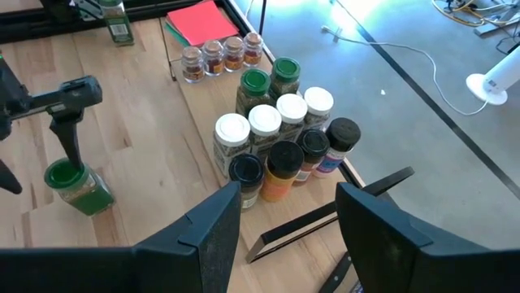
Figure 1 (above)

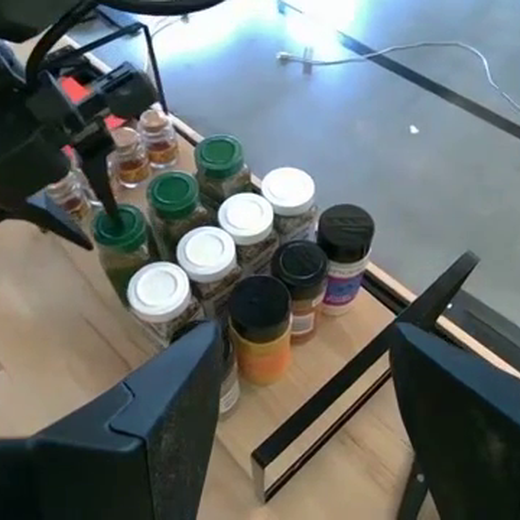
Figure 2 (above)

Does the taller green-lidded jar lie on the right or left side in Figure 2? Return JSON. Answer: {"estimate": "left"}
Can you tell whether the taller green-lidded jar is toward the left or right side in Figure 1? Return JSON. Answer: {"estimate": "left"}
